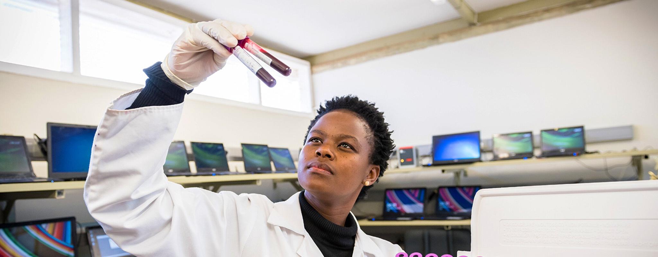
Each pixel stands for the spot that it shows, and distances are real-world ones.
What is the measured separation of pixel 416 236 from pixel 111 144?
3340mm

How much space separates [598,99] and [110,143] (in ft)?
13.2

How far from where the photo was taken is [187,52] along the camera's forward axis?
0.98m

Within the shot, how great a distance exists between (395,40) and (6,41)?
3.49 meters

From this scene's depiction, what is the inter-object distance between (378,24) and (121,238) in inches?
157

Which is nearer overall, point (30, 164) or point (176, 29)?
point (30, 164)

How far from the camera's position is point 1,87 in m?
2.73

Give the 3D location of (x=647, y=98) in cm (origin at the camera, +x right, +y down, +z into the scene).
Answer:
(260, -25, 360)

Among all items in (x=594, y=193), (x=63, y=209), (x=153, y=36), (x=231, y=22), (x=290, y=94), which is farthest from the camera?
(x=290, y=94)

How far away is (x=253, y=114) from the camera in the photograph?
4.57 meters

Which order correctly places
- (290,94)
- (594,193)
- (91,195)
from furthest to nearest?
(290,94), (91,195), (594,193)

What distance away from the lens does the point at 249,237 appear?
1.11 meters

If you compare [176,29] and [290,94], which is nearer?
[176,29]

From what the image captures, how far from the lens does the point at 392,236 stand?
451cm

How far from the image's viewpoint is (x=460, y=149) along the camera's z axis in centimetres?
399

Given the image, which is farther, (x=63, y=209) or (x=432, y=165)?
(x=432, y=165)

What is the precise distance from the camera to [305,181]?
1.21 m

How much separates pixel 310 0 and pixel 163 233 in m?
3.22

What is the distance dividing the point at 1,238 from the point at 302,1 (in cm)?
273

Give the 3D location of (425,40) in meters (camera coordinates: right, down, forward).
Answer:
(1.02, -0.93, 4.66)

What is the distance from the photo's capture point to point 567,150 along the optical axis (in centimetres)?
357

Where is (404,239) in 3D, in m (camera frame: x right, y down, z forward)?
(0.67, 0.99, 3.93)

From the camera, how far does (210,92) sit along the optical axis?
168 inches
